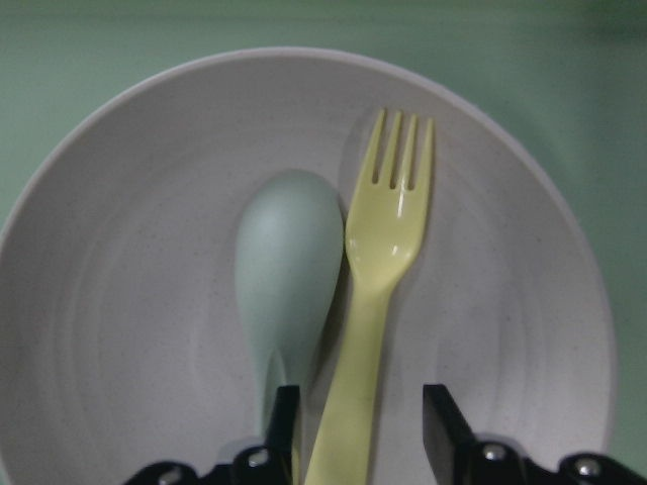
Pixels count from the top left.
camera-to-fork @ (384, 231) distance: 15.7 centimeters
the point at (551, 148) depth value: 15.8 centimeters
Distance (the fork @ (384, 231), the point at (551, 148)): 6.3 centimeters
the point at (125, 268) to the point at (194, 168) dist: 4.4 centimeters
